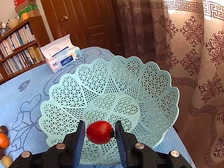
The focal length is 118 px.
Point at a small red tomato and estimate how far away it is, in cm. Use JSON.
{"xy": [99, 132], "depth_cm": 11.0}
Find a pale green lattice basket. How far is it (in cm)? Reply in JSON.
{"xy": [119, 84], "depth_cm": 24.6}
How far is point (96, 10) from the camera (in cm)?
100.9
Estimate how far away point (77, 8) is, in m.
0.991
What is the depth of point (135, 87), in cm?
22.5
